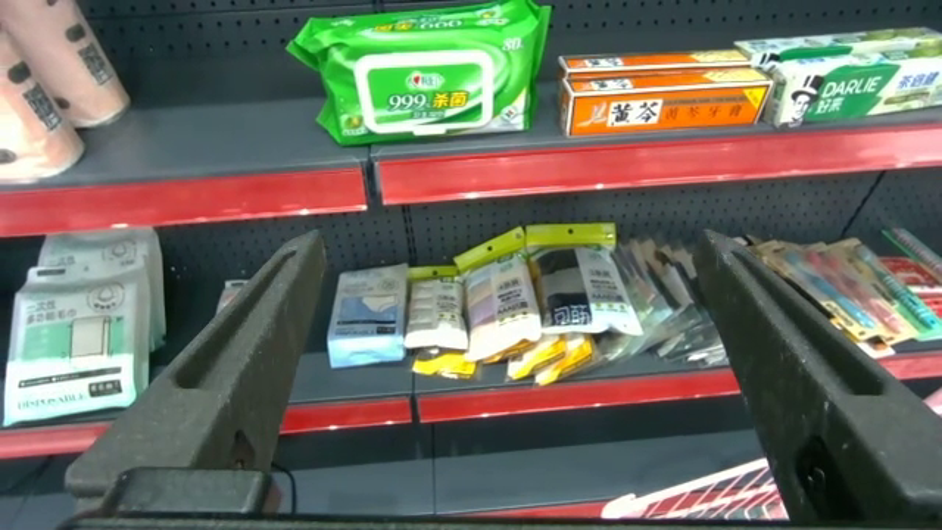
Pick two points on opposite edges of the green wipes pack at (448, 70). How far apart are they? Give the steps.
True span ≈ 18.8 cm
Opposite edges: (323, 82), (538, 62)
Apparent span = √((538 − 323)² + (82 − 62)²) = 216 px
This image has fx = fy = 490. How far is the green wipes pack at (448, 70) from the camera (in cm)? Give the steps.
Distance = focal length × true span / apparent span = 490 × 18.8 / 216 = 42.6 cm
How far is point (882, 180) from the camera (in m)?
0.91
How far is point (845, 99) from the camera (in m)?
0.47
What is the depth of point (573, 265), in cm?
78.9
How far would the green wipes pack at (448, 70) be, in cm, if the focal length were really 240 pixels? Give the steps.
Distance = focal length × true span / apparent span = 240 × 18.8 / 216 = 20.9 cm
